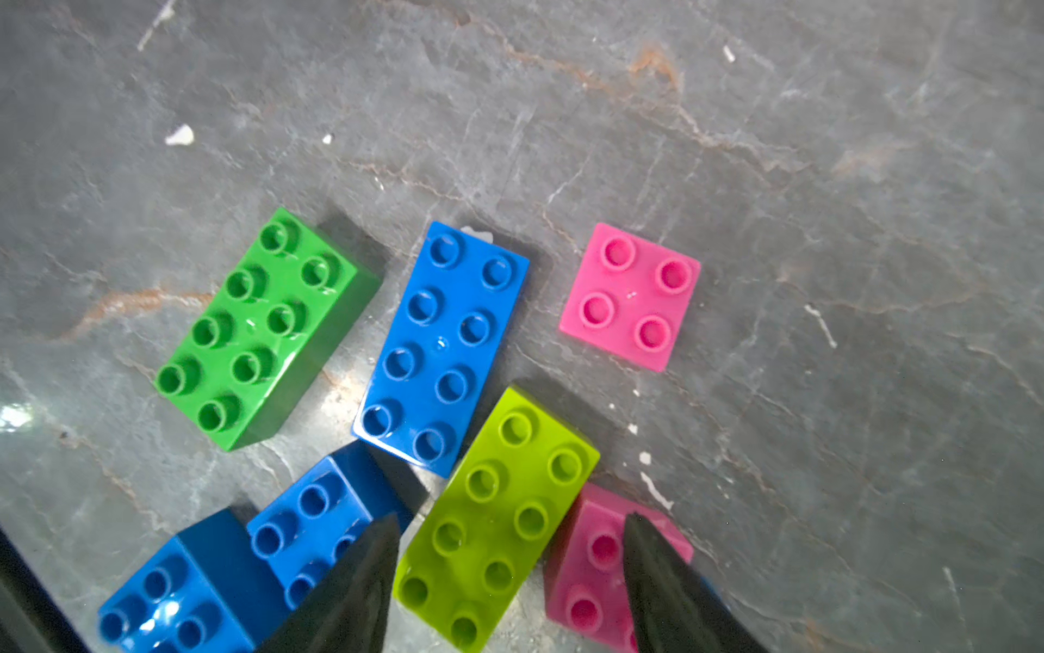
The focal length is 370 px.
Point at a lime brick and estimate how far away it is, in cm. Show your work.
Pixel: (492, 497)
Endpoints: (444, 491), (542, 552)
Span in the image = sqrt((542 - 444)**2 + (552 - 491)**2) = 115 px
Actual span ~ 3.2 cm
Depth = focal length * actual span / span in the image = 370 * 3.2 / 115 = 10.3 cm
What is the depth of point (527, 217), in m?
0.13
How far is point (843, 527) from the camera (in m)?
0.12
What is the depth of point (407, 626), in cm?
12.2
